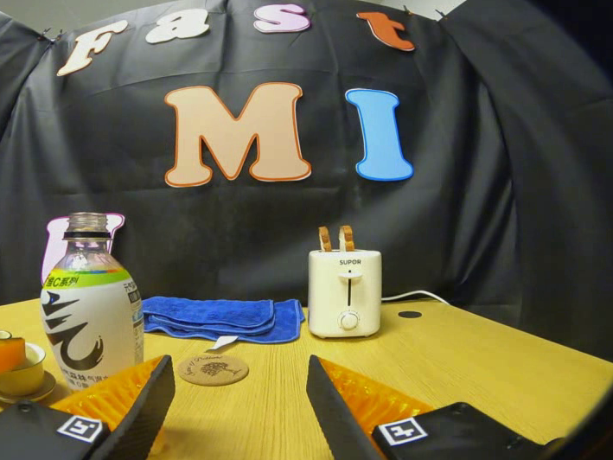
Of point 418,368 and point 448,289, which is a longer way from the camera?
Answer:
point 448,289
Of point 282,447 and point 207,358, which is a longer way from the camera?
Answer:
point 207,358
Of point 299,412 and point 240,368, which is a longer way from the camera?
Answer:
point 240,368
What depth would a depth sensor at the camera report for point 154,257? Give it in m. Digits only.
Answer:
0.661
